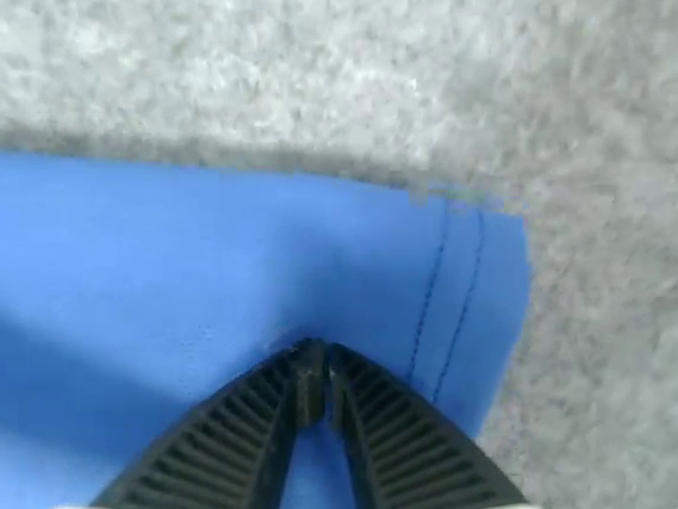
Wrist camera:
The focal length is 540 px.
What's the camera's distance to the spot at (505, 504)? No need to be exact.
8 centimeters
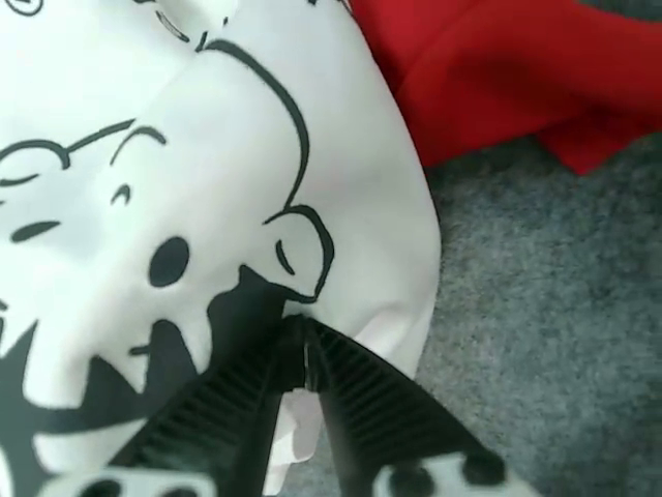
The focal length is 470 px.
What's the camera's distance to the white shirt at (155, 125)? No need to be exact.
10 centimeters
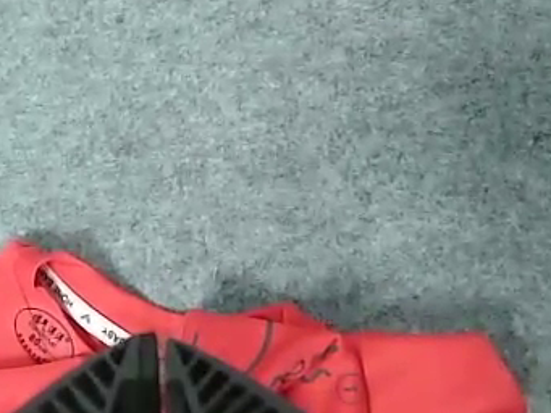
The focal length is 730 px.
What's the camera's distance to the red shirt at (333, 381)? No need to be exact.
27 centimeters
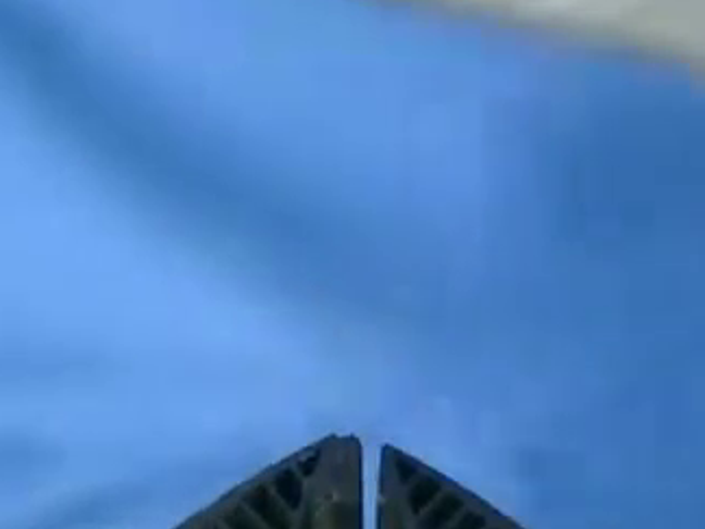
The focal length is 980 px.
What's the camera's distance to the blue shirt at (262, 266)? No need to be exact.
18 centimeters
